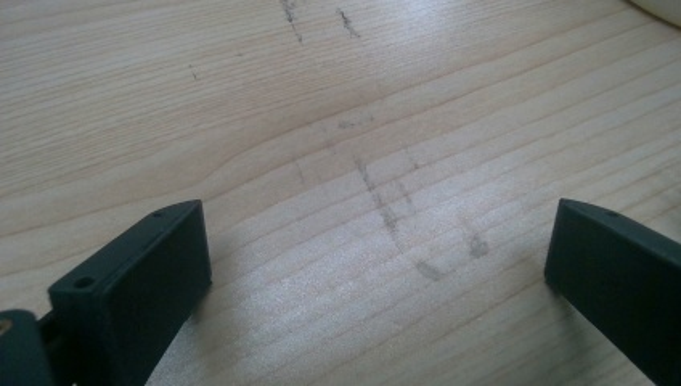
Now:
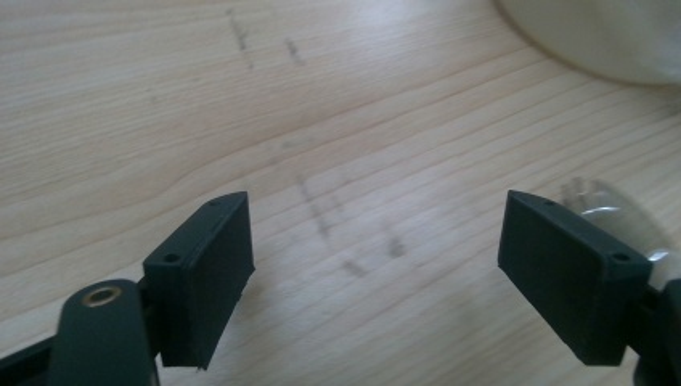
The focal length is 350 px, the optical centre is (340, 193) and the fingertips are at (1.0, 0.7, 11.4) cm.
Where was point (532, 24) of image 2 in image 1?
out of view
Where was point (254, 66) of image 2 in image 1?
[303, 39]
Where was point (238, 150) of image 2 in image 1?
[288, 131]
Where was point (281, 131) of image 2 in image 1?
[336, 109]
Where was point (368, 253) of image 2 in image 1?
[444, 251]
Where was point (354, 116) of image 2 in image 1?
[419, 93]
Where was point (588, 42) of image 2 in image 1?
out of view
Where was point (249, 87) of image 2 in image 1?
[299, 62]
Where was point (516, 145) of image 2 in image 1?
[618, 125]
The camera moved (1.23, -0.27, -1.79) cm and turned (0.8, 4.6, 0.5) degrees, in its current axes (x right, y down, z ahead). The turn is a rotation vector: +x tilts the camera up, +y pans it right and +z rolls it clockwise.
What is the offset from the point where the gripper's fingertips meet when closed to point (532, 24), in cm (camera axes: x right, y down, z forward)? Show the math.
Same point in image 1: out of view, so can't triangulate
Estimated depth ≈ 16.9 cm
Right of the camera = (x - centre x) * depth / focal length = (532 - 340) * 16.9 / 350 = 9.3 cm
Down from the camera = (y - centre y) * depth / focal length = (24 - 193) * 16.9 / 350 = -8.2 cm
From the fingertips = (right, down, depth) - fingertips = (9.3, -8.2, 16.9) - (1.0, 0.7, 11.4) = (8.3, -8.9, 5.5) cm
Between the fingers? no
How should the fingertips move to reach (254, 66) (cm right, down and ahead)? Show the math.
Same point in image 1: (303, 39)
Lens distortion: small
With the camera's turn undone = (303, 39) rotated by (-0.8, -4.6, -0.5) degrees = (273, 43)
Disparity in y = 43 - 66 = -23 px
Pixels from centre = 43 - 193 = -150 px
Depth = (focal length * move down - pixels from centre * move ahead) / disparity = (350 * (-0.27) - (-150) * (-1.79)) / (-23) = (-94.5 - 268.5) / (-23) = -363 / (-23) = 15.8 cm
Right of the camera = (x - centre x) * depth / focal length = (254 - 340) * 15.8 / 350 = -3.9 cm
Down from the camera = (y - centre y) * depth / focal length = (66 - 193) * 15.8 / 350 = -5.7 cm
From the fingertips = (right, down, depth) - fingertips = (-3.9, -5.7, 15.8) - (1.0, 0.7, 11.4) = (-4.9, -6.4, 4.4) cm
Between the fingers? no
